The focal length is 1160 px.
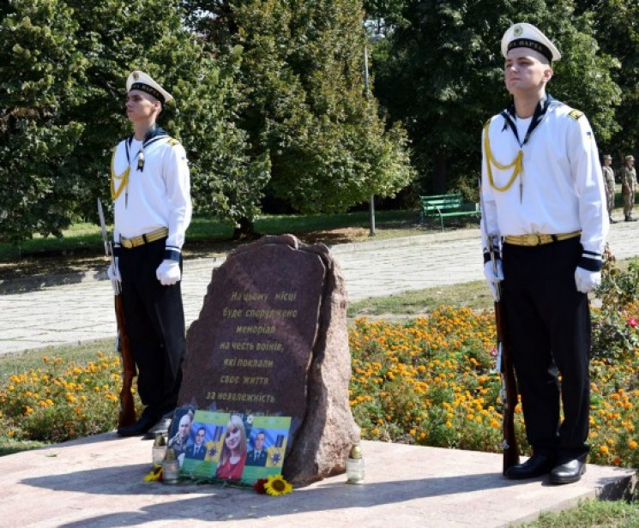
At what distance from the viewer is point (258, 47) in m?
26.0

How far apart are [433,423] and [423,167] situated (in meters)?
32.1

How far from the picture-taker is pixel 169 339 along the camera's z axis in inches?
277

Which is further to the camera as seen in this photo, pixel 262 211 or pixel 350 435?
pixel 262 211

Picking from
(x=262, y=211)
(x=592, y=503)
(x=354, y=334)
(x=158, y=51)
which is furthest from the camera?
(x=262, y=211)

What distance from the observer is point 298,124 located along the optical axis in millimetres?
26141

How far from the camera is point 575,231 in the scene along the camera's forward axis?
5.60 meters

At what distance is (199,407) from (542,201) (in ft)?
6.92

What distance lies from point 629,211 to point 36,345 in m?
21.3

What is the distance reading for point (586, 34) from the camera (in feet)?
111

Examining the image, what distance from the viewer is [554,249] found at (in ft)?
18.4

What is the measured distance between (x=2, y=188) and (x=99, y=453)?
14.1 m

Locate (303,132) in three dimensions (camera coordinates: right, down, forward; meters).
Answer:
(-0.37, -2.95, 26.02)

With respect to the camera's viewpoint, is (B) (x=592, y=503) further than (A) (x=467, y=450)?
No

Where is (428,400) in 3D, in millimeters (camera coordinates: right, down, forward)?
(726, 912, 7738)

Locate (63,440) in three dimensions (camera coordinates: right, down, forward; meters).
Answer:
(-1.75, 1.20, 7.91)

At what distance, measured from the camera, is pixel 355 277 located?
59.8 ft

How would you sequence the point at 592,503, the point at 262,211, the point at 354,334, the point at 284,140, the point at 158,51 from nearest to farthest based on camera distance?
the point at 592,503, the point at 354,334, the point at 158,51, the point at 284,140, the point at 262,211

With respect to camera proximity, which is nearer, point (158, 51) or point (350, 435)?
point (350, 435)

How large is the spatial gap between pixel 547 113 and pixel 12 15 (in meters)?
15.7

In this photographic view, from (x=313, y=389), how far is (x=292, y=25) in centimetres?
2239

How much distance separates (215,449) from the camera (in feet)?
19.6

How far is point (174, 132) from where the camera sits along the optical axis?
22.0 m
